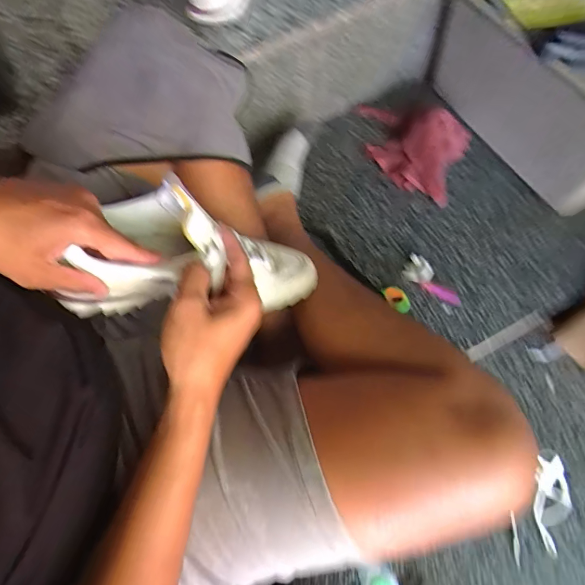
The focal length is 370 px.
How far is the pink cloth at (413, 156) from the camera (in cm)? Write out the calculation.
Opposite edges: (365, 146), (469, 146)
Physical span ≈ 17.8 cm
Span in the image = 469 − 365 = 104 px
Depth = focal length × physical span ÷ span in the image = 370 × 17.8 ÷ 104 = 63.3 cm
